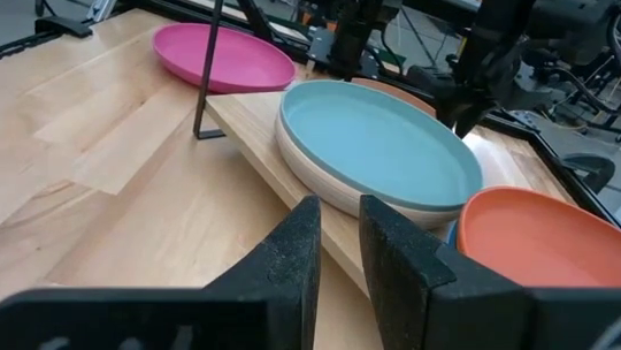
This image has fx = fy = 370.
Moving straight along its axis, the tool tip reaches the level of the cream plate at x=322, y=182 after 14.4 centimetres.
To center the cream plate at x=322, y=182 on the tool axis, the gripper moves 0.1 centimetres to the left and 6.3 centimetres down.
